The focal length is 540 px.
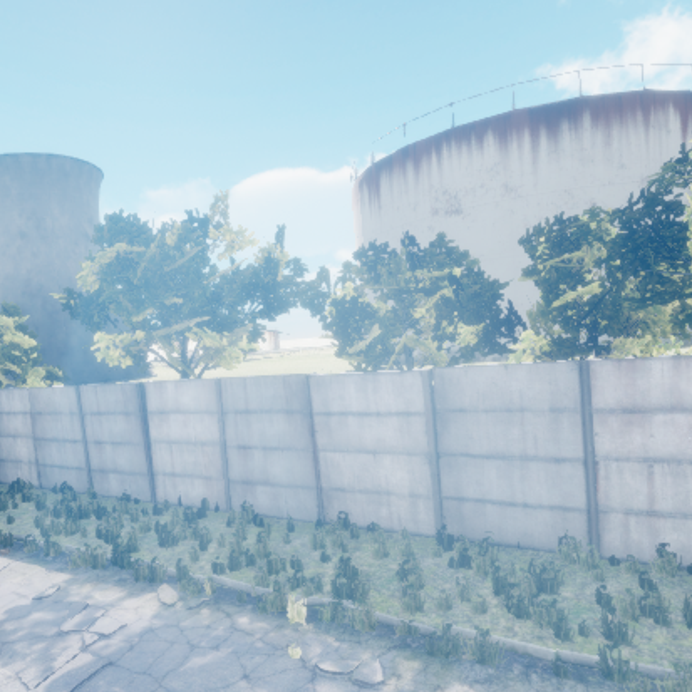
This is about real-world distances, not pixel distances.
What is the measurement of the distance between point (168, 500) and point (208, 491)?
5.44 feet

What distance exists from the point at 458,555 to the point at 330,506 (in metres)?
3.28

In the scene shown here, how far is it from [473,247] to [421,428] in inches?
2554

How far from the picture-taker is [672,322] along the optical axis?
43.0 ft

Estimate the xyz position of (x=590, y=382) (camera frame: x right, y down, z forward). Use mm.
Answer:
(4435, 719, 10622)

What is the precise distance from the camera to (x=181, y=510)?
1476 cm

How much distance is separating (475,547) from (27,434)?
16049 mm

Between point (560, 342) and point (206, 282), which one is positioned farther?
point (206, 282)

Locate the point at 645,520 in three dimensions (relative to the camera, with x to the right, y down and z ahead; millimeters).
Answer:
(5298, 3167, 10335)

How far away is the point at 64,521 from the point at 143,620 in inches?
228

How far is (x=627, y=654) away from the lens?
24.9 ft

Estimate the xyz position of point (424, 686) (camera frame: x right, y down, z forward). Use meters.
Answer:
(0.98, 4.38, 6.88)

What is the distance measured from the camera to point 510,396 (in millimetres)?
11206

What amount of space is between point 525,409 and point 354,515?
4601 mm

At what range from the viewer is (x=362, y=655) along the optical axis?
7.54 m

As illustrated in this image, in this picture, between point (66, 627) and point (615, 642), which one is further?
point (66, 627)

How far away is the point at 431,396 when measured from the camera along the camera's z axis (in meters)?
11.7

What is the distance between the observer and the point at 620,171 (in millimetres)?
70000

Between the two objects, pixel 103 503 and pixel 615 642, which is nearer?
pixel 615 642

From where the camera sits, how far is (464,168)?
73443 mm

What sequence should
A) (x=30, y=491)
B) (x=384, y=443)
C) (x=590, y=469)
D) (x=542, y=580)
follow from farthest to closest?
(x=30, y=491) → (x=384, y=443) → (x=590, y=469) → (x=542, y=580)

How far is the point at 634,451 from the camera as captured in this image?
34.0 feet

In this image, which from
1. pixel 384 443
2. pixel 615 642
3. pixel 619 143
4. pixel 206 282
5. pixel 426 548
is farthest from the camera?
pixel 619 143
